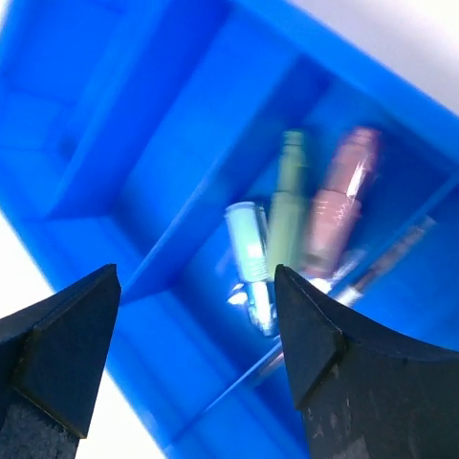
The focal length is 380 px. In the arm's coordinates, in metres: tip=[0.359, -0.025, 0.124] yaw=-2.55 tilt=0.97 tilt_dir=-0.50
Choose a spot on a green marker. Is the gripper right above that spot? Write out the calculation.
Green marker: pixel (286, 206)
Where the gripper would land: (275, 255)
Offset right in the image: about 0.005 m
Offset up in the image: about 0.028 m
Image right, in the arm's axes = (cos(yaw), sin(yaw)) = (cos(-2.55), sin(-2.55)) = (-0.830, -0.558)
Image up, in the arm's axes = (-sin(yaw), cos(yaw)) = (0.558, -0.830)
Move = offset right * image right + offset up * image up = 0.005 * (-0.830, -0.558) + 0.028 * (0.558, -0.830) = (0.011, -0.026) m
New position = tip + move = (0.359, -0.025) + (0.011, -0.026) = (0.370, -0.051) m
Distance to move = sqrt(0.011^2 + (-0.026)^2) = 0.028 m
Lined up (within 0.02 m)? 0.028 >= 0.02, so no
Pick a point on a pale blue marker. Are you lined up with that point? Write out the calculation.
Pale blue marker: pixel (250, 257)
Where the gripper would land: (275, 255)
Offset right in the image: about -0.017 m
Offset up in the image: about -0.003 m
Image right, in the arm's axes = (cos(yaw), sin(yaw)) = (cos(-2.55), sin(-2.55)) = (-0.830, -0.558)
Image up, in the arm's axes = (-sin(yaw), cos(yaw)) = (0.558, -0.830)
Move = offset right * image right + offset up * image up = -0.017 * (-0.830, -0.558) + (-0.003) * (0.558, -0.830) = (0.012, 0.012) m
New position = tip + move = (0.359, -0.025) + (0.012, 0.012) = (0.371, -0.013) m
Distance to move = sqrt(0.012^2 + 0.012^2) = 0.017 m
Lined up (within 0.02 m)? 0.017 < 0.02, so yes
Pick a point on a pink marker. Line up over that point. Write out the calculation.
Pink marker: pixel (338, 203)
Where the gripper would land: (275, 255)
Offset right in the image: about 0.033 m
Offset up in the image: about 0.028 m
Image right, in the arm's axes = (cos(yaw), sin(yaw)) = (cos(-2.55), sin(-2.55)) = (-0.830, -0.558)
Image up, in the arm's axes = (-sin(yaw), cos(yaw)) = (0.558, -0.830)
Move = offset right * image right + offset up * image up = 0.033 * (-0.830, -0.558) + 0.028 * (0.558, -0.830) = (-0.012, -0.042) m
New position = tip + move = (0.359, -0.025) + (-0.012, -0.042) = (0.347, -0.067) m
Distance to move = sqrt((-0.012)^2 + (-0.042)^2) = 0.044 m
Lined up already (within 0.02 m)? 0.044 >= 0.02, so no
